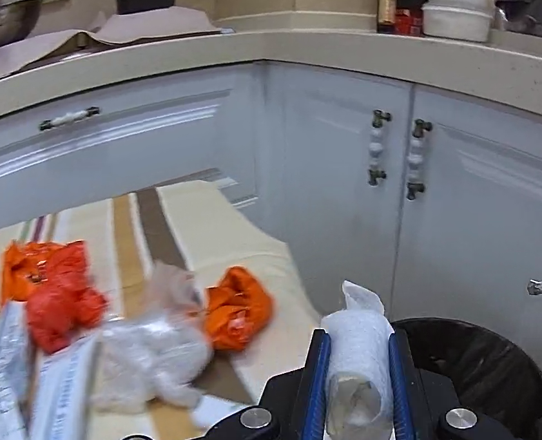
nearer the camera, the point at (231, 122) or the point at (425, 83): the point at (425, 83)
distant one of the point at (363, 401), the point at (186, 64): the point at (186, 64)
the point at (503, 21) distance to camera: 79.2 centimetres
